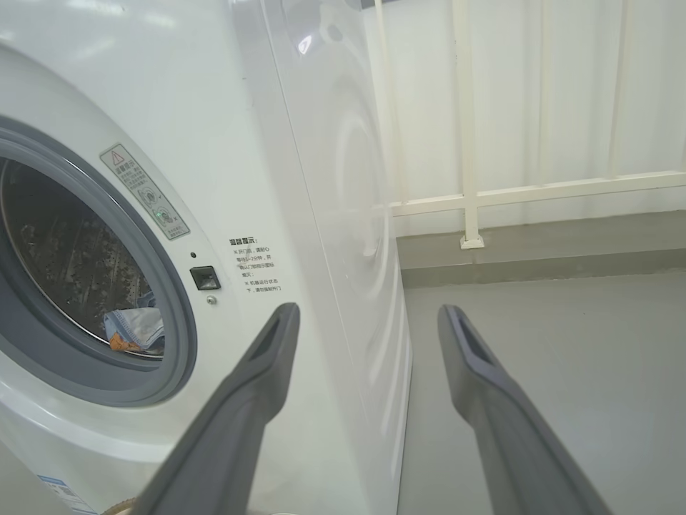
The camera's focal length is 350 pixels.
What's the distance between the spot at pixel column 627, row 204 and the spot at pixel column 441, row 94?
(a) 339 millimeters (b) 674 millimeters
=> b
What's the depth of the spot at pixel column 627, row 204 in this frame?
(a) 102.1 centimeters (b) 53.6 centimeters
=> a
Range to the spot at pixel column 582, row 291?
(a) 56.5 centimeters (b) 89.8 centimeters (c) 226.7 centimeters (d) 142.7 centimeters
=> b
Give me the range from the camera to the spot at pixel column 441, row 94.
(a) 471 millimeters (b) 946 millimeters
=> b
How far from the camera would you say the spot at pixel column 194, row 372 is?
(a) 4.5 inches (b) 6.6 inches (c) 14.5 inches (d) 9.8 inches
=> c
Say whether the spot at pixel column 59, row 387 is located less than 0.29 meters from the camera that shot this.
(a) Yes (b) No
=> b
